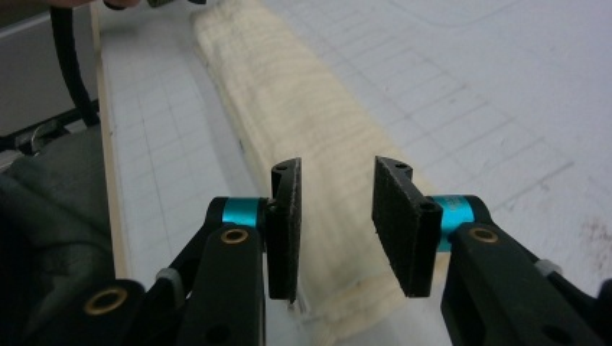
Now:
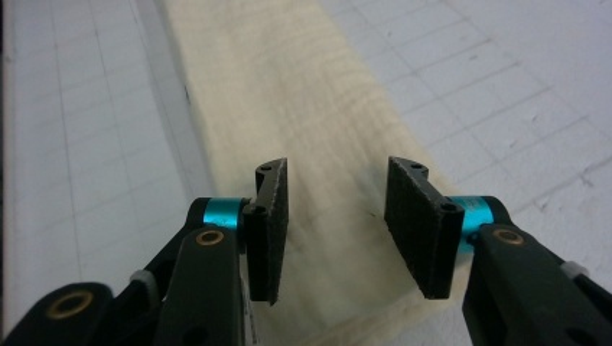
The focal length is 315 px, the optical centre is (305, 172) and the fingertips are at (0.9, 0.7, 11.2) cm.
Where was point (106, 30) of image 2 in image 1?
[177, 106]
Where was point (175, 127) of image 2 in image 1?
[233, 170]
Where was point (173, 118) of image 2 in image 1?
[231, 164]
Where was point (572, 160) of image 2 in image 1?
[532, 171]
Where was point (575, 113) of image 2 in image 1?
[533, 136]
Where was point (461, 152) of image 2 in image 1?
[446, 172]
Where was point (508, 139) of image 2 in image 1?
[482, 159]
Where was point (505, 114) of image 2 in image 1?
[479, 141]
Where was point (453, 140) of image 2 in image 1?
[440, 164]
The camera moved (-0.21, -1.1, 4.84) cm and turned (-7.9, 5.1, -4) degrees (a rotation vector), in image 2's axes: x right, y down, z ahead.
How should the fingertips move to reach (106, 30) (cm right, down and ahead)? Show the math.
Match in image 1: (177, 106)
Lens distortion: small
Corrected for the turn = (177, 106) rotated by (7.9, -5.1, 4) degrees = (144, 44)
Shift in x = 144 − 106 = 38 px
Pixels from centre = 144 − 305 = -161 px
Depth = (focal length × move right − pixels from centre × move ahead) / shift = (315 × (-0.21) − (-161) × 4.84) / 38 = (-66.15 − (-779.24)) / 38 = 713.09 / 38 = 18.8 cm
Right of the camera ≈ -12.1 cm
Down from the camera ≈ -8.6 cm
From the fingertips = (right, down, depth) − fingertips = (-12.1, -8.6, 18.8) − (0.9, 0.7, 11.2) = (-13.0, -9.3, 7.6) cm
Between the fingers? no
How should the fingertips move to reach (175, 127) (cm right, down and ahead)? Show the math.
Match in image 1: (233, 170)
Lens distortion: small
Corrected for the turn = (233, 170) rotated by (7.9, -5.1, 4) degrees = (204, 119)
Shift in x = 204 − 175 = 29 px
Pixels from centre = 204 − 305 = -101 px
Depth = (focal length × move right − pixels from centre × move ahead) / shift = (315 × (-0.21) − (-101) × 4.84) / 29 = (-66.15 − (-488.84)) / 29 = 422.69 / 29 = 14.6 cm
Right of the camera = (x − centre x) × depth / focal length = (175 − 305) × 14.6 / 315 = -6.0 cm
Down from the camera = (y − centre y) × depth / focal length = (127 − 172) × 14.6 / 315 = -2.1 cm
From the fingertips = (right, down, depth) − fingertips = (-6.0, -2.1, 14.6) − (0.9, 0.7, 11.2) = (-6.9, -2.8, 3.4) cm
Between the fingers? no
